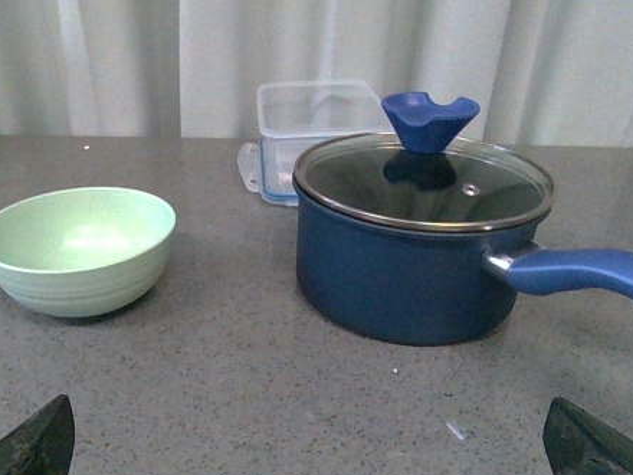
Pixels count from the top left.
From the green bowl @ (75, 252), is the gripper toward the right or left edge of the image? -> right
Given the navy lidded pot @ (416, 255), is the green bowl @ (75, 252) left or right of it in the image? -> left
